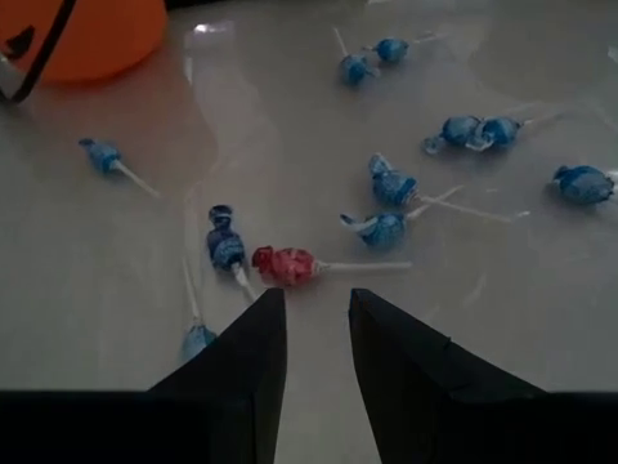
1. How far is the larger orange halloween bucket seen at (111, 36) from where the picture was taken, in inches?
approximately 13.5 inches
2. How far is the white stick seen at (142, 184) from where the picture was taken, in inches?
approximately 10.8 inches
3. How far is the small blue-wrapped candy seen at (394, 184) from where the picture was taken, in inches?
approximately 9.6 inches
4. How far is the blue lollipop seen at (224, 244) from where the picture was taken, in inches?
approximately 8.9 inches
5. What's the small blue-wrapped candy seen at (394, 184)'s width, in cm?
approximately 2.0 centimetres
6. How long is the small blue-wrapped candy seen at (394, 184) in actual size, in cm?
approximately 3.1 centimetres
